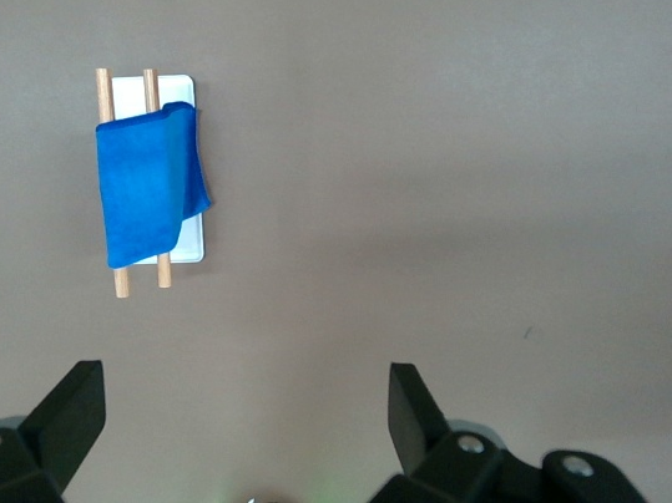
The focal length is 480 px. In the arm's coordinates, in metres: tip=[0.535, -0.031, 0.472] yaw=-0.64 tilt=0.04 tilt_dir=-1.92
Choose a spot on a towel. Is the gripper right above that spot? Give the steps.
Towel: pixel (142, 186)
Going straight down, the gripper lands at: (264, 210)
Gap right in the picture ≈ -0.124 m
Gap up in the picture ≈ 0.045 m
Picture right, in the arm's axes = (cos(yaw), sin(yaw)) = (cos(-0.64), sin(-0.64)) = (0.802, -0.597)
Picture up, in the arm's axes = (-sin(yaw), cos(yaw)) = (0.597, 0.802)
Move = gap right · picture right + gap up · picture up = -0.124 · (0.802, -0.597) + 0.045 · (0.597, 0.802) = (-0.073, 0.110) m
Goal = tip + move = (0.535, -0.031) + (-0.073, 0.110) = (0.462, 0.079) m
Length of the move = √((-0.073)² + 0.110²) = 0.132 m
Lined up (within 0.02 m)? 0.132 ≥ 0.02, so no
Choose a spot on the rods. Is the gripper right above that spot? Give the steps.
Rods: pixel (121, 280)
Going straight down, the gripper lands at: (264, 210)
Gap right in the picture ≈ -0.153 m
Gap up in the picture ≈ -0.056 m
Picture right, in the arm's axes = (cos(yaw), sin(yaw)) = (cos(-0.64), sin(-0.64)) = (0.802, -0.597)
Picture up, in the arm's axes = (-sin(yaw), cos(yaw)) = (0.597, 0.802)
Move = gap right · picture right + gap up · picture up = -0.153 · (0.802, -0.597) + (-0.056) · (0.597, 0.802) = (-0.156, 0.046) m
Goal = tip + move = (0.535, -0.031) + (-0.156, 0.046) = (0.379, 0.015) m
Length of the move = √((-0.156)² + 0.046²) = 0.163 m
Lined up (within 0.02 m)? 0.163 ≥ 0.02, so no
